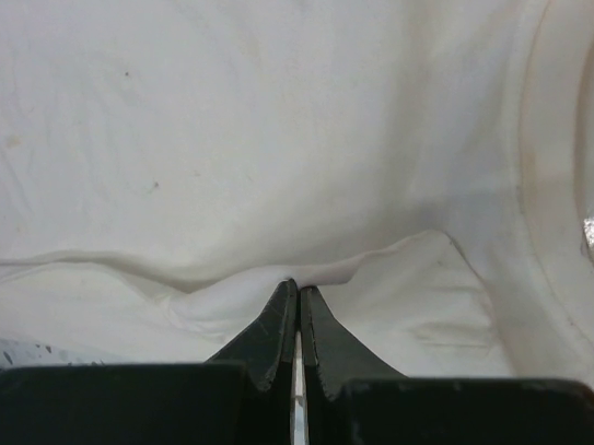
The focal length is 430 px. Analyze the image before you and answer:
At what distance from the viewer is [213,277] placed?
0.311 metres

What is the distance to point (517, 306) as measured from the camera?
0.217m

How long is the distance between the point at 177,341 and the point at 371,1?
0.288 meters

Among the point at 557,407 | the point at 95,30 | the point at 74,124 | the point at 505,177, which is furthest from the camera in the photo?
the point at 74,124

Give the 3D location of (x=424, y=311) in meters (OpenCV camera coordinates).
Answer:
(0.072, 0.050, 0.239)

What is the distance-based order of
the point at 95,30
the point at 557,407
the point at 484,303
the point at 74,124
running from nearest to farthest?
the point at 557,407 → the point at 484,303 → the point at 95,30 → the point at 74,124

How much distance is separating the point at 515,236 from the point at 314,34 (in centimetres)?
14.3

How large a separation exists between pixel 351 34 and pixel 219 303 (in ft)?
0.653

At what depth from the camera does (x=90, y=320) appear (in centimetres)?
40.8

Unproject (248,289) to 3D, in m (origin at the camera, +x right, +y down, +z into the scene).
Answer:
(-0.033, 0.046, 0.295)

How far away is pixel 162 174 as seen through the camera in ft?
0.995

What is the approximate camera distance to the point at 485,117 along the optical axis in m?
0.198

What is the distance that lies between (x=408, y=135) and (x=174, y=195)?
168 mm

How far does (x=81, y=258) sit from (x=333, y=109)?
0.274 metres

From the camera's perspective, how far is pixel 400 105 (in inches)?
8.44

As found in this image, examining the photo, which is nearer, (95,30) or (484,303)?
(484,303)

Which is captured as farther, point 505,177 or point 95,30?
point 95,30

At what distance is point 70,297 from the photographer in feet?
1.347

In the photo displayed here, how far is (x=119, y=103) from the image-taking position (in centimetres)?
30.1

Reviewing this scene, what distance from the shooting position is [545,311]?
0.211 meters

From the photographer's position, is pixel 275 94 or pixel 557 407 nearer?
pixel 557 407

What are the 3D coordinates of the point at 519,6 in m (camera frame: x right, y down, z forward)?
(0.093, -0.090, 0.180)
